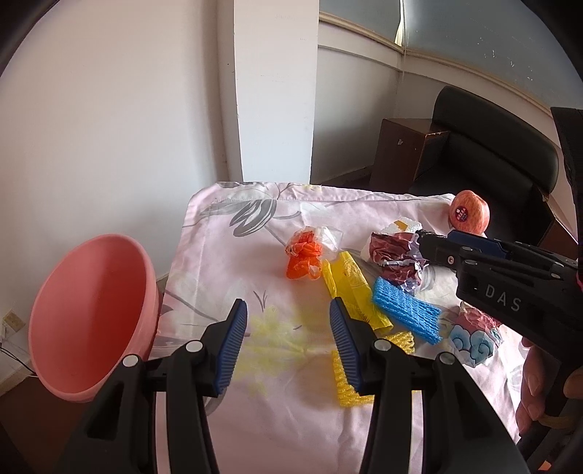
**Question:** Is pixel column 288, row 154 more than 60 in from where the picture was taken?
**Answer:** No.

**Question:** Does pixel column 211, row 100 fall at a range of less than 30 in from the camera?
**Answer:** Yes.

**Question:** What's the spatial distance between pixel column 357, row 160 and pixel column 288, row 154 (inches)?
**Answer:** 33.4

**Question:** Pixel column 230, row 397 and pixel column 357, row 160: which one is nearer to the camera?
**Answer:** pixel column 230, row 397

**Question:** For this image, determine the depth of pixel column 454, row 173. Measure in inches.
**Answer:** 33.4

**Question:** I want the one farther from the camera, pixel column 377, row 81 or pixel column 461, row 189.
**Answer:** pixel column 377, row 81

